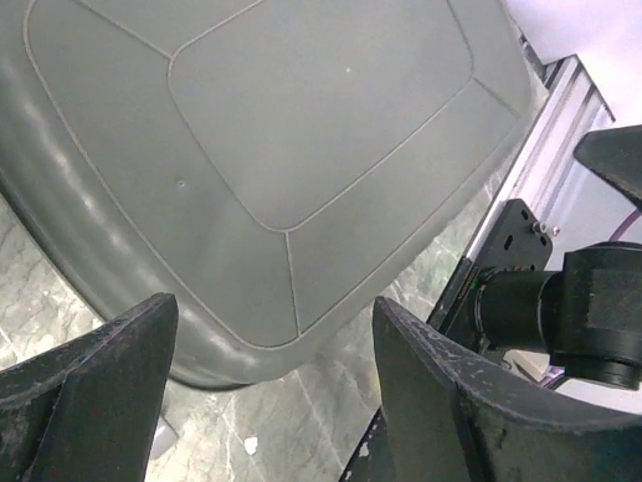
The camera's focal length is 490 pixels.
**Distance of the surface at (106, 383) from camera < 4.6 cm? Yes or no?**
No.

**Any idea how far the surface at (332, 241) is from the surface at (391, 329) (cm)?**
13.2 cm.

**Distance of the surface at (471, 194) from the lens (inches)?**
12.9 in.

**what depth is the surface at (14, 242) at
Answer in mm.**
230 mm.

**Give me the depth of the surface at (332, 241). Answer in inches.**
10.2 in.

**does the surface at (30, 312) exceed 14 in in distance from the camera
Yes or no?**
No.

